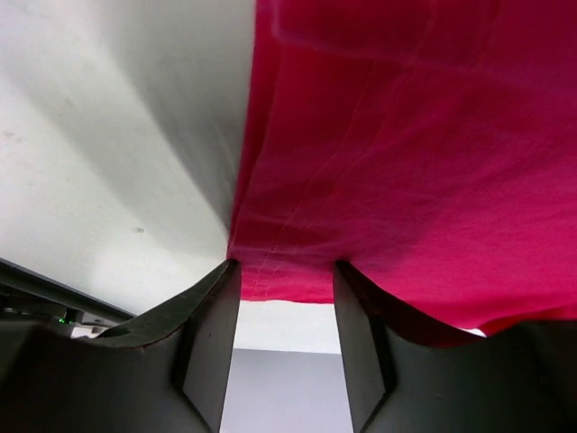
Say how far the red t-shirt at pixel <406, 162> is from the surface at <124, 117>. I need it in centimetres. Answer: That's roughly 6.2 cm.
Along the viewing direction, how far away is the red t-shirt at pixel <406, 162>? I need it in centimetres. Answer: About 8.0 cm.
Tell me how far it is between the surface at <490, 216> and the surface at <162, 70>. I need it in centimetres. Answer: Approximately 9.2 cm.
Distance from the surface at <505, 193> to the surface at <295, 163>? I need it in centimetres. Answer: About 5.4 cm apart.
Need depth of the surface at <124, 117> from the camera. I need it in centimetres. Answer: Roughly 7.5 cm.
How far do you reckon the surface at <391, 382> is from the surface at <448, 315>? I need it in centimetres. Answer: Close to 14.3 cm.
Estimate how far from the lens the surface at <490, 216> is. I need it in centimetres. Answer: Maybe 10.0 cm.
